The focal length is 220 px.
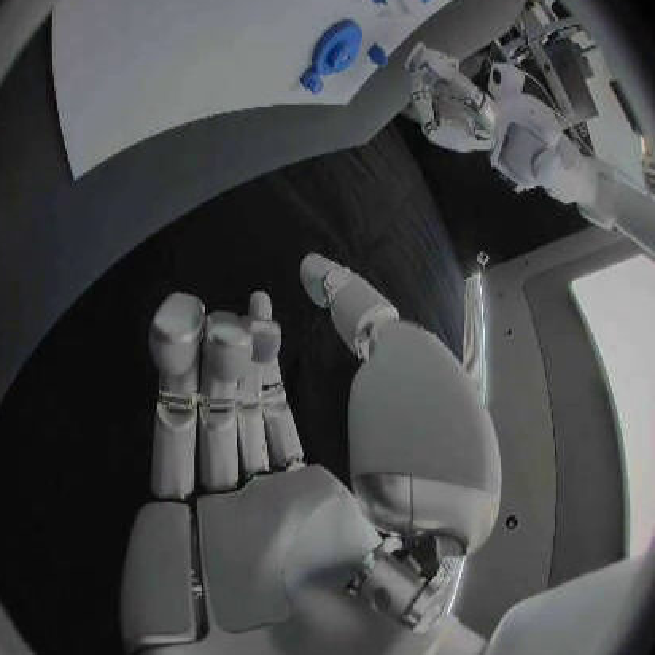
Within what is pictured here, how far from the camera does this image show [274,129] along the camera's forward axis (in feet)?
0.808

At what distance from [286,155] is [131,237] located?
0.296 m

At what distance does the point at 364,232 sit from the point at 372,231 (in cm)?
9.8

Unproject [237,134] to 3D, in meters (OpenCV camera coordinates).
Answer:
(-0.099, -0.182, 0.198)

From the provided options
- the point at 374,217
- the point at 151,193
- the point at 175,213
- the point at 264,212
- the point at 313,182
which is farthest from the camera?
the point at 374,217

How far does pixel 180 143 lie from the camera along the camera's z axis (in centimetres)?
13.9

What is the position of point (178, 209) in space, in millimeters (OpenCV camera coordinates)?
(-188, -127, 220)

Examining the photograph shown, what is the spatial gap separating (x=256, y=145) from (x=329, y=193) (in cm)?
84.9

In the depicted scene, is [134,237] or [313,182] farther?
[313,182]

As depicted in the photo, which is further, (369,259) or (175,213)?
(369,259)

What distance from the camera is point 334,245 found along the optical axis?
0.938 metres

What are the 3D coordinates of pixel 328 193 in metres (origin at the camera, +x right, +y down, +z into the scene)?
(0.012, -0.544, 1.010)

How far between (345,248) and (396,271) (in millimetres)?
477

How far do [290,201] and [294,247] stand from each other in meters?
0.184

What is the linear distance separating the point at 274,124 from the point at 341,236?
0.771 m

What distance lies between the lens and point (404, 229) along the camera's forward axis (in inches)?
63.17

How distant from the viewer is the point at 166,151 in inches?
5.20

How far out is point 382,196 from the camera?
4.808 feet

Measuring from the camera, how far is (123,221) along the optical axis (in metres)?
0.143

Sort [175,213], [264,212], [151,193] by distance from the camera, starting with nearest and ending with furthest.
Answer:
1. [151,193]
2. [175,213]
3. [264,212]

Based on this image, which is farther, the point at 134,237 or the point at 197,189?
the point at 197,189

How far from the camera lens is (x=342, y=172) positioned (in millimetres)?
1167

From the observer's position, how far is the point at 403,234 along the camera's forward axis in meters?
1.549
